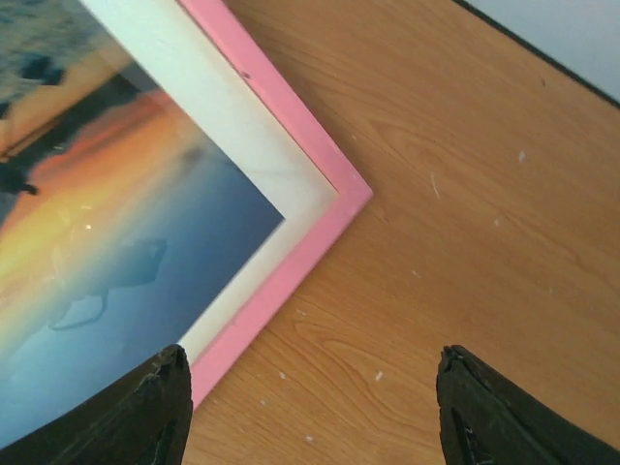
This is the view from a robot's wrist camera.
closer: the spot at (264, 26) or the spot at (394, 421):
The spot at (394, 421)
measured depth of the spot at (236, 273):
285 millimeters
range to the spot at (465, 32):
405 millimeters
